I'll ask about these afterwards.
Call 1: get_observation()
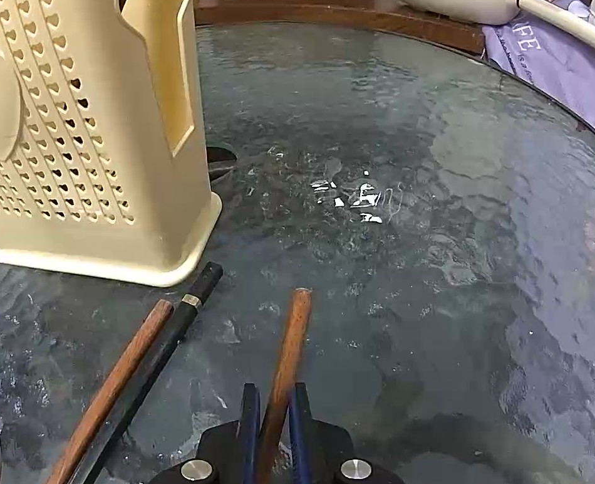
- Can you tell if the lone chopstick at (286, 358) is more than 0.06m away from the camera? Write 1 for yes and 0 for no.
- 1
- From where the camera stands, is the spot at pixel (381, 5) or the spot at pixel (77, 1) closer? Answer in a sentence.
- It looks like the spot at pixel (77, 1) is nearer.
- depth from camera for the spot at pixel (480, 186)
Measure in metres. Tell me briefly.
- Estimated at 0.217m.
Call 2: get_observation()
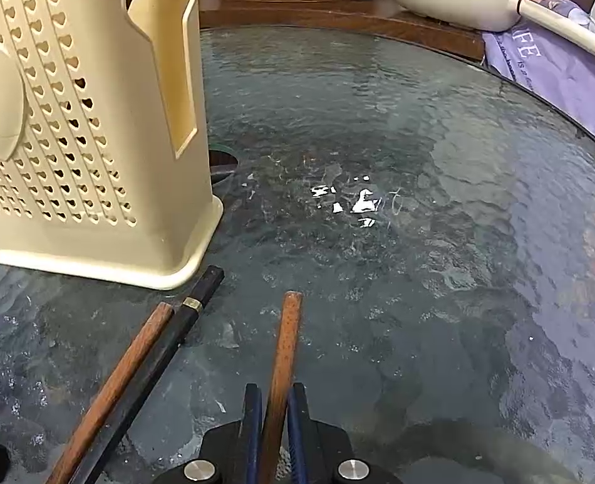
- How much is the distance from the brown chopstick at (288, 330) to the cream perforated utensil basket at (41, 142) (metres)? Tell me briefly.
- Around 0.115m, point to point.
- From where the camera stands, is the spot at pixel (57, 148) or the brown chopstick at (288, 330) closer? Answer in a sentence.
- That would be the spot at pixel (57, 148).
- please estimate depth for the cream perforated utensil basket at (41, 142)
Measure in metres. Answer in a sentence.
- It's 0.111m away.
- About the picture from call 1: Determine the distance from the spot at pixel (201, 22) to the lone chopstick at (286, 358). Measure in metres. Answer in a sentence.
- I'd say 0.728m.
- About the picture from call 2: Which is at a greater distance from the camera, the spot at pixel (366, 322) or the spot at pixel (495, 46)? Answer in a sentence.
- The spot at pixel (495, 46) sits farther back.
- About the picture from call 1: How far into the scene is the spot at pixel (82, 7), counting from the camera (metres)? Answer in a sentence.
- The camera is 0.075m from the spot at pixel (82, 7).
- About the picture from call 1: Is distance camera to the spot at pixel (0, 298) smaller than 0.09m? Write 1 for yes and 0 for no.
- 0
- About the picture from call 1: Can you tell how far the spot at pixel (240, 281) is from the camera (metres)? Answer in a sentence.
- I'd estimate 0.164m.
